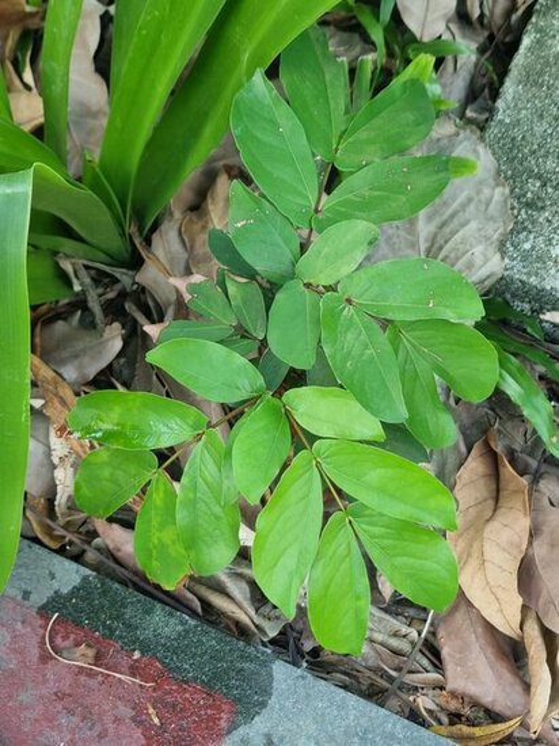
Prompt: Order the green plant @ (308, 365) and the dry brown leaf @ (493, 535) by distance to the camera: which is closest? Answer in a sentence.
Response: The green plant sits closer.

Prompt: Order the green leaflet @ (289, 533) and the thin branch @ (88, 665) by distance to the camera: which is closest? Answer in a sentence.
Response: The green leaflet sits closer.

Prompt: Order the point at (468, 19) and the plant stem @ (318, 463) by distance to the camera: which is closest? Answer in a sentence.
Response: The plant stem @ (318, 463) sits closer.

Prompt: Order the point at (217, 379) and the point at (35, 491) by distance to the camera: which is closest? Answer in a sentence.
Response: The point at (217, 379) sits closer.

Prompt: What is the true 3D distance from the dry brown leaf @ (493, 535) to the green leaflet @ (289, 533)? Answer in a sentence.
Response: It's about 22.5 centimetres.

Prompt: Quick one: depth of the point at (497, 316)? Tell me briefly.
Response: 76.2 centimetres from the camera.

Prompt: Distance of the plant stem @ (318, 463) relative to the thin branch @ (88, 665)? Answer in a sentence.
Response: It comes to 23.5 centimetres.

